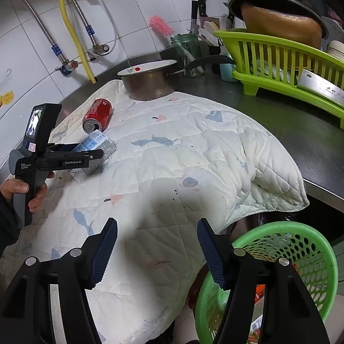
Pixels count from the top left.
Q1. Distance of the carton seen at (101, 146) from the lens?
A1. 11.7 inches

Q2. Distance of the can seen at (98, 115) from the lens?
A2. 14.5 inches

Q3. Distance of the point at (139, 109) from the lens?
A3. 16.7 inches

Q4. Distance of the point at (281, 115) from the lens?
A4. 11.7 inches

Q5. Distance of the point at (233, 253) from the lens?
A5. 2.9 inches

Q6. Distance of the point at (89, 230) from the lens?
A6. 8.7 inches

